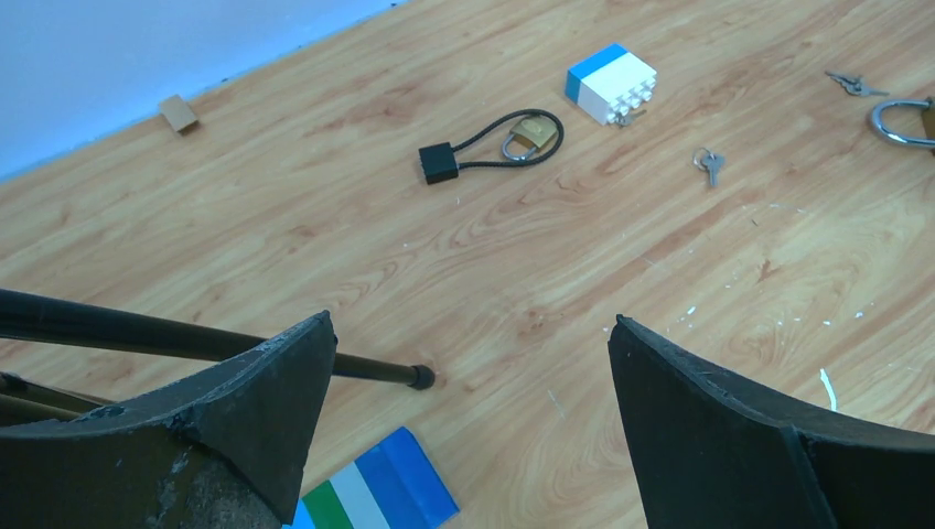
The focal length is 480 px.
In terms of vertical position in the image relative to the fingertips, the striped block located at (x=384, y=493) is further down.
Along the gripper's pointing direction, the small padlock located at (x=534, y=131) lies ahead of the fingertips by 31.1 cm.
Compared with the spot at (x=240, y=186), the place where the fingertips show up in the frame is lower.
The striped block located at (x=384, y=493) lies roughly 20.4 cm from the fingertips.
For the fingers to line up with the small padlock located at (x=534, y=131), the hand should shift 5.6 cm to the right.
